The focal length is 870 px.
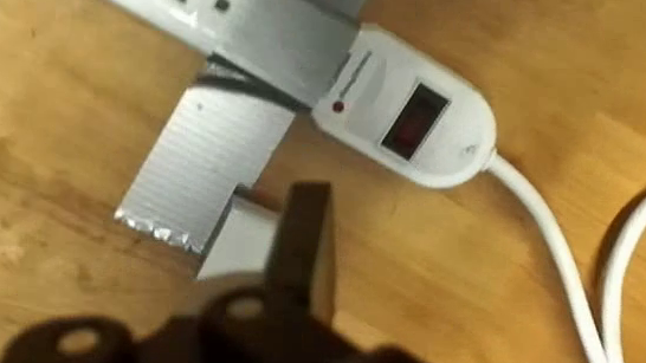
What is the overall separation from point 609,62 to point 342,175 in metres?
0.14

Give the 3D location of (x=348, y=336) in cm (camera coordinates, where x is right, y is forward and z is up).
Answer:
(1.4, 44.0, -7.8)

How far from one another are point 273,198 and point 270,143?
27mm

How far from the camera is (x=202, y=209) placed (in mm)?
416

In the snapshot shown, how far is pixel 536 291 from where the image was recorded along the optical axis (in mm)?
436

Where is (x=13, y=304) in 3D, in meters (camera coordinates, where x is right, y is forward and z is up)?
(-0.141, 0.426, -0.057)

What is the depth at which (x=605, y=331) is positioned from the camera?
0.43 metres

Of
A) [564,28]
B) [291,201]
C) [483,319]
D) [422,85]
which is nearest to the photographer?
[291,201]

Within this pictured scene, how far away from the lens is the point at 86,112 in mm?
400

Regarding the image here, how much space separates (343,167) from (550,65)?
0.360ft

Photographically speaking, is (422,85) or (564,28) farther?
(564,28)

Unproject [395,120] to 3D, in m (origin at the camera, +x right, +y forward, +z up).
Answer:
(0.032, 0.373, 0.027)

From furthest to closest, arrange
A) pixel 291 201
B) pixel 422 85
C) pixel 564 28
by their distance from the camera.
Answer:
pixel 564 28
pixel 422 85
pixel 291 201

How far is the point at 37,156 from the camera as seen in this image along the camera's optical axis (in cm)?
40.5

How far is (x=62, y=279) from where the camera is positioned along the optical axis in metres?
0.42

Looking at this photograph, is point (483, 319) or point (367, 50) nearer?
point (367, 50)

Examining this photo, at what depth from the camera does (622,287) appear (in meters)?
0.44

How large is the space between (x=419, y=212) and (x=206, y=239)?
102 millimetres

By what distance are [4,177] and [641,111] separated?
298 millimetres

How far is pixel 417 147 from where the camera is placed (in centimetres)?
37.8

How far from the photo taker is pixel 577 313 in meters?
0.42

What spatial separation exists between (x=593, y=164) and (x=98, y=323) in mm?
350
